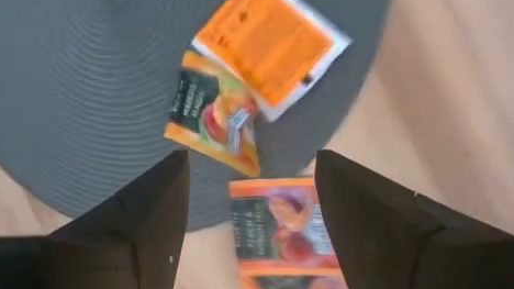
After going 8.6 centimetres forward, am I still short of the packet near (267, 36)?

Yes

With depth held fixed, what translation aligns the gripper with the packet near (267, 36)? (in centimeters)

1.8 centimetres to the right; 1.7 centimetres up

